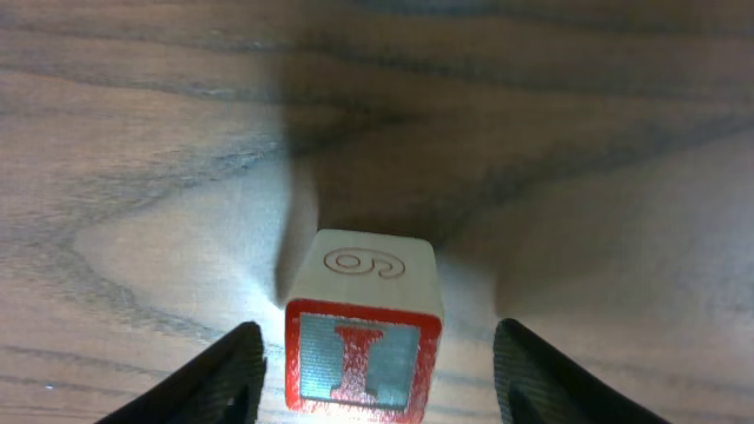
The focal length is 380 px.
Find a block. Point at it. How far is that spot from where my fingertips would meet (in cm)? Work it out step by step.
Where the fingertips would meet: at (372, 350), depth ≈ 9.5 cm
Block: at (365, 300), depth ≈ 7.1 cm
Ahead = object depth − fingertip depth = 7.1 − 9.5 = -2.4 cm
Right of the fingertips ≈ -0.1 cm
Down from the fingertips ≈ -1.8 cm
Straight-line distance = √(ahead² + right² + down²) = √((-2.4)² + (-0.1)² + (-1.8)²) = 3.0 cm
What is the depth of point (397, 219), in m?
0.10
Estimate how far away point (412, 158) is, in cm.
9.0
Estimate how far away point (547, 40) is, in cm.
7.9
